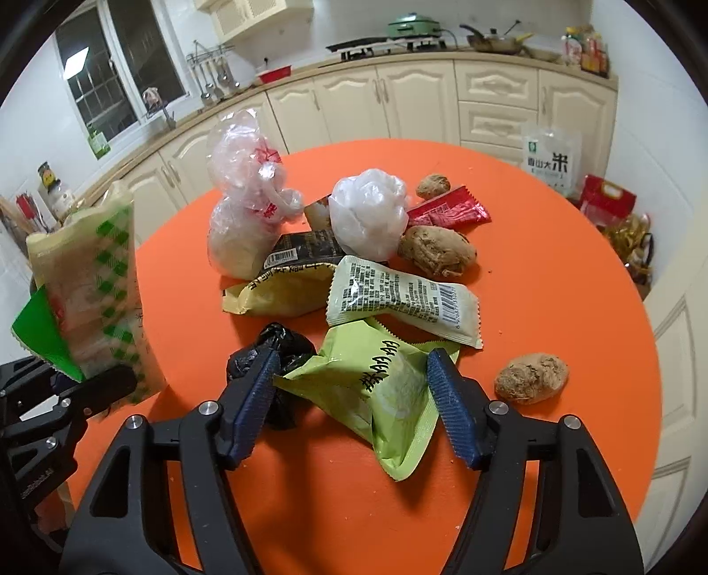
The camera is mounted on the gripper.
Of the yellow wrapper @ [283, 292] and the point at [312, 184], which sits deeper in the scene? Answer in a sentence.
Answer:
I'd go with the point at [312, 184].
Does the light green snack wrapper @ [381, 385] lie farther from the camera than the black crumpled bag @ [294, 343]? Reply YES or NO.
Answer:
NO
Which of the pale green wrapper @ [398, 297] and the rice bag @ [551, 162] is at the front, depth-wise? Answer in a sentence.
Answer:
The pale green wrapper is in front.
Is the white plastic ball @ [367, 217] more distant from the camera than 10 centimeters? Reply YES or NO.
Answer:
YES
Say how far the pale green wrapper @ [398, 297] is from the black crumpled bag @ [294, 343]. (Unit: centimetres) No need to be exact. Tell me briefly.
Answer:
5 centimeters or so.
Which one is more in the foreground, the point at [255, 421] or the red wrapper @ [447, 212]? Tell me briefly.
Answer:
The point at [255, 421], I think.
